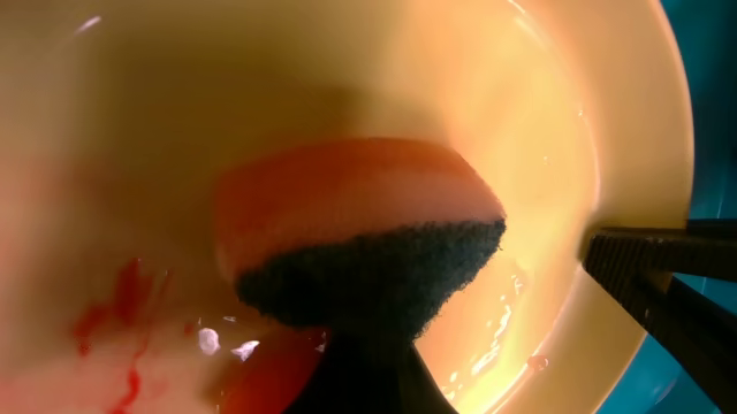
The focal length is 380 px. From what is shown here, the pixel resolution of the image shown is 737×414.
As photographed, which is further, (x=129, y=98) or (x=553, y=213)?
(x=553, y=213)

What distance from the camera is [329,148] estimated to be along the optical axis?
0.266 ft

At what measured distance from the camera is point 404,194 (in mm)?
73

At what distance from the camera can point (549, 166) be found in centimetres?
10.3

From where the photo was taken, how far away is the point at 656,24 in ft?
0.288

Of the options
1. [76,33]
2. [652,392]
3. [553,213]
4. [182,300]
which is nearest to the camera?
[76,33]

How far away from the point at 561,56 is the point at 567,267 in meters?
0.067

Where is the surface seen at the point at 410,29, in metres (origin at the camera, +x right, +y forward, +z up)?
(0.008, 0.076, 0.037)

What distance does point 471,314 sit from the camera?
11.3 centimetres

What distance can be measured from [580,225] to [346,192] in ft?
0.273

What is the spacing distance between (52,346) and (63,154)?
0.040 meters

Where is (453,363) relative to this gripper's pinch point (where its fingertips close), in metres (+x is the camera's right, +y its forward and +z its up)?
(0.027, 0.023, -0.016)

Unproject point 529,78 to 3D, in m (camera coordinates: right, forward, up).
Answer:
(0.039, 0.090, 0.032)

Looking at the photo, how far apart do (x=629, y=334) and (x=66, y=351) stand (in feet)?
0.522

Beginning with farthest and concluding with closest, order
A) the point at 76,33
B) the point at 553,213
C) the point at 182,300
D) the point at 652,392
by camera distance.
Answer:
the point at 652,392 → the point at 553,213 → the point at 182,300 → the point at 76,33

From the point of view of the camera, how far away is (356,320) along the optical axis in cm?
7.2

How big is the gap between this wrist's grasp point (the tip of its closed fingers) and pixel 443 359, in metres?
0.035

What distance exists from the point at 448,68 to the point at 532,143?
0.033 meters

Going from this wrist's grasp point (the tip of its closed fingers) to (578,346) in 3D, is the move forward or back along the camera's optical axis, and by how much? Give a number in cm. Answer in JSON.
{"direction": "forward", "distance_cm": 3.7}

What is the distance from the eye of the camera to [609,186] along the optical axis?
0.111 metres

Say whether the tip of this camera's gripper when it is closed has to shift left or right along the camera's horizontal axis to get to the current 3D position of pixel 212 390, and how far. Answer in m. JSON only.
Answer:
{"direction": "left", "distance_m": 0.037}

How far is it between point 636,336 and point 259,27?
0.479 feet

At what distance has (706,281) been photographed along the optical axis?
15.0cm

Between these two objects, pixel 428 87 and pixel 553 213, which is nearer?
pixel 428 87

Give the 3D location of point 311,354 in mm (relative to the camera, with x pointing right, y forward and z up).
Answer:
(-14, 86, -34)

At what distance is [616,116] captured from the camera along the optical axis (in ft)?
0.334

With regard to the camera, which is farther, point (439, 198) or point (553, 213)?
point (553, 213)
